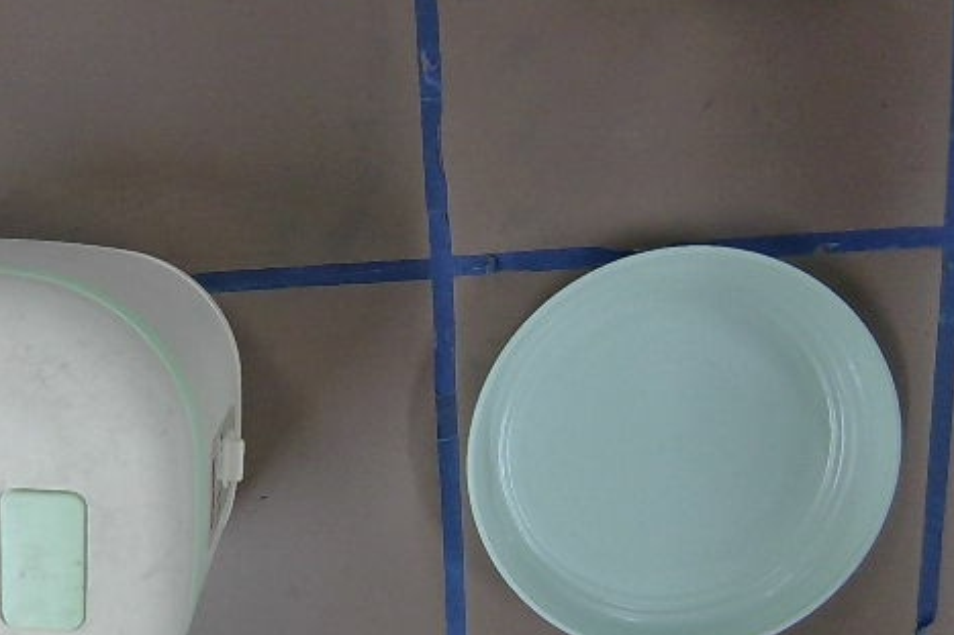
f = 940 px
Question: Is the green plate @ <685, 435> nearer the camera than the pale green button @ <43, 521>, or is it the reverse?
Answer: the pale green button

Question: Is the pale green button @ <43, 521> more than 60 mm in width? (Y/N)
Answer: N

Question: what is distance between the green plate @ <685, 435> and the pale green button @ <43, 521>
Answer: 30.3 cm

